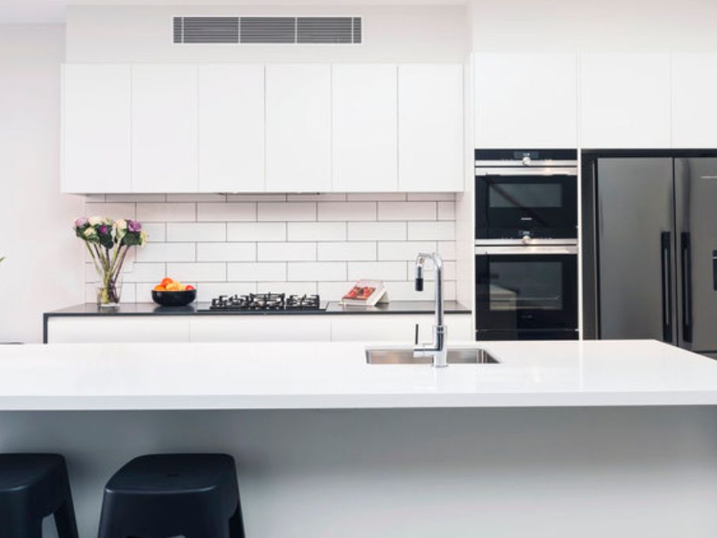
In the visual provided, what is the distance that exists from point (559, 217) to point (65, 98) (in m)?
2.88

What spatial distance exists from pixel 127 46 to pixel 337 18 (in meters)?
1.28

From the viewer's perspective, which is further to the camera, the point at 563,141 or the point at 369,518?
the point at 563,141

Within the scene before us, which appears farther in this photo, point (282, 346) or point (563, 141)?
point (563, 141)

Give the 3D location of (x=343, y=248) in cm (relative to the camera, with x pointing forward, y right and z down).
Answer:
(422, -9, -13)

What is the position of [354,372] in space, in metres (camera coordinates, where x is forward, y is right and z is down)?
(1.88, -0.01, 0.30)

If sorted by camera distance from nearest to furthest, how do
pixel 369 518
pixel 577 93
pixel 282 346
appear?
pixel 369 518 < pixel 282 346 < pixel 577 93

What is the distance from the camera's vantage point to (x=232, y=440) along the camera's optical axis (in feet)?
6.53

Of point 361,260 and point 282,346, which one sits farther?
point 361,260

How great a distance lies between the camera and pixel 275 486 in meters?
1.99

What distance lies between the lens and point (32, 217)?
4.21 meters

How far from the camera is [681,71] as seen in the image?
3.65 meters

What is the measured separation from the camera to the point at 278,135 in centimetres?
381

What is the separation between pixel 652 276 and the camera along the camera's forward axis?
356 cm

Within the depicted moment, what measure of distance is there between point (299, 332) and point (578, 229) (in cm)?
165

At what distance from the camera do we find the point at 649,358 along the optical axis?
2133 millimetres

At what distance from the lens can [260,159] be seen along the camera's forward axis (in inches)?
150

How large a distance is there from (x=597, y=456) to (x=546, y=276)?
179 cm

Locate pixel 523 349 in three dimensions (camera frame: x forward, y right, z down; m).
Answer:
(2.33, 0.59, 0.29)

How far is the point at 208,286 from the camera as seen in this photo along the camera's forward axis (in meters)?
4.20

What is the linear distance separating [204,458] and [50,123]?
10.4 feet

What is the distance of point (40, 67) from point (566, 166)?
3321mm

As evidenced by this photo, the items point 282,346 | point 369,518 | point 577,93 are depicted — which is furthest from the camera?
point 577,93
